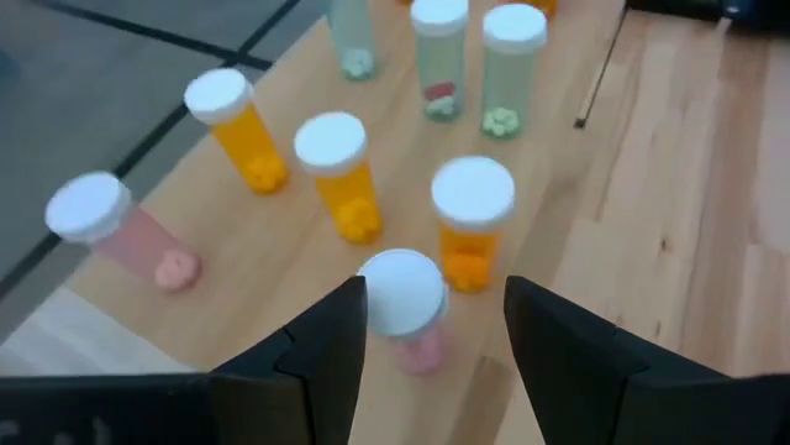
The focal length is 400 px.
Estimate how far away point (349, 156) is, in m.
0.142
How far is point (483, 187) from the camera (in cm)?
12.8
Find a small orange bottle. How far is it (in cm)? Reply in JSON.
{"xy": [217, 97], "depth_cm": 16.5}
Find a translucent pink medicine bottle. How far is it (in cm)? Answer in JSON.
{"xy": [407, 288], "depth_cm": 11.3}
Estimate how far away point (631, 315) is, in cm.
30.4
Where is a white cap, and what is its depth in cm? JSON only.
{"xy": [89, 205], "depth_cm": 14.2}
